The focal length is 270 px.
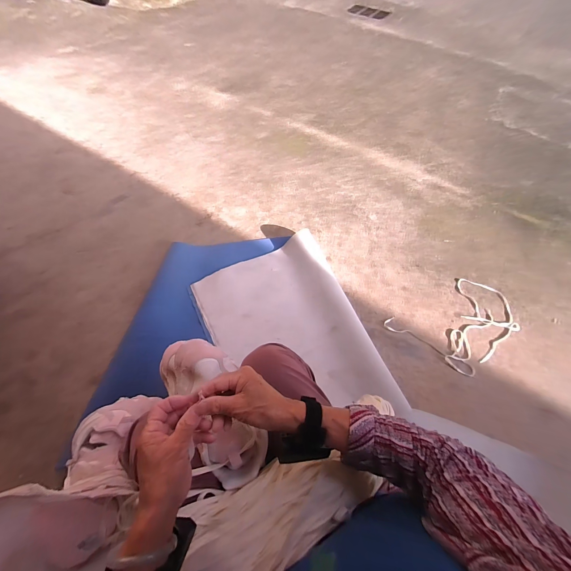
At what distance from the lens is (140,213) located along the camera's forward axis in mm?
1353

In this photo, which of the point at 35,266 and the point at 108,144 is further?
the point at 108,144

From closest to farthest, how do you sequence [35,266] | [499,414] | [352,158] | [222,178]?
[499,414]
[35,266]
[222,178]
[352,158]

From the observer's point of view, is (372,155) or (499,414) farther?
(372,155)

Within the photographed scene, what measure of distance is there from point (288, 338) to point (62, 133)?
1932 mm

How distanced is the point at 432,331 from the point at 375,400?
0.735 m

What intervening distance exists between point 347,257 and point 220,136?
1.230 m

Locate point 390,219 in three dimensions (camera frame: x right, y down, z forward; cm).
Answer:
(56.9, -35.9, 146.7)

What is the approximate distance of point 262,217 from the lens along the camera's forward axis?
1354mm

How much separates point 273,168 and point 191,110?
0.856 metres

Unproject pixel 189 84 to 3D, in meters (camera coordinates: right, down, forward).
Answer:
(-0.782, -1.645, 2.213)

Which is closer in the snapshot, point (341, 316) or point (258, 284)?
point (341, 316)

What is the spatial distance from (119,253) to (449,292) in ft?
4.885

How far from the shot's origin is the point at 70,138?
5.479 feet

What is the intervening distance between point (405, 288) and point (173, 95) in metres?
2.156

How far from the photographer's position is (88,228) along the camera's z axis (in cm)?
130.2

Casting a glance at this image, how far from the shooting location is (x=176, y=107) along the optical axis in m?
1.917

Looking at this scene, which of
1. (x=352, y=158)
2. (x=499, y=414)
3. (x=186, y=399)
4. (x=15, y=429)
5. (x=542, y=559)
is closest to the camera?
(x=542, y=559)

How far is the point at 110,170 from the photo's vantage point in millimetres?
1499

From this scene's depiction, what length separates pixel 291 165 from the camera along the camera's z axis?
163.6 cm

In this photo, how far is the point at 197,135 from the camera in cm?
175.5

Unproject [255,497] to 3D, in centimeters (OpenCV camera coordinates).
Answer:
(-4.4, 30.8, 39.4)

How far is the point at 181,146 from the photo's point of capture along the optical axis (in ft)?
5.469
